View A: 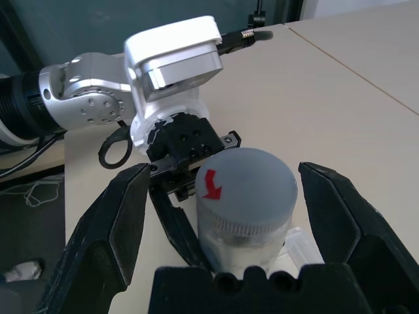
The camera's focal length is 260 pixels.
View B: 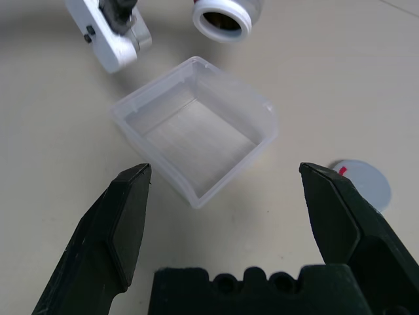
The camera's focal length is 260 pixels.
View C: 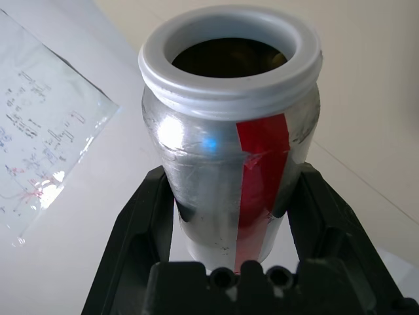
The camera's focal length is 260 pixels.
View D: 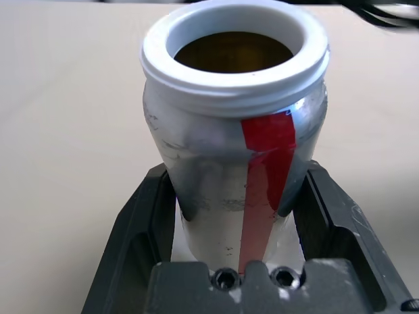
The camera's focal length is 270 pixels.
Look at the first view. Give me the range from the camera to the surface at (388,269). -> 7 cm.
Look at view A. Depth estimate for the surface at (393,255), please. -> 7 cm.
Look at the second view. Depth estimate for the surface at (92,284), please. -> 7 cm.
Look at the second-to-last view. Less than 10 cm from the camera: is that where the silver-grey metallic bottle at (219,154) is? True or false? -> True.
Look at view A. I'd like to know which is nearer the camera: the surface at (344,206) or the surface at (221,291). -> The surface at (221,291).
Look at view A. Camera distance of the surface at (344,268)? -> 6 cm.
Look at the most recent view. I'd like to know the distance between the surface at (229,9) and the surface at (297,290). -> 8 cm.
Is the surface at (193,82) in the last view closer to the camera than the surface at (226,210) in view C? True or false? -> True.
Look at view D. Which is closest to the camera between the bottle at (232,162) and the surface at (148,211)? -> The bottle at (232,162).
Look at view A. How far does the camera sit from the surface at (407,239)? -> 27 cm.
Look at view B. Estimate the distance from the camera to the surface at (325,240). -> 10 cm.
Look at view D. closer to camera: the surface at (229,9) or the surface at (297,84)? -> The surface at (297,84).
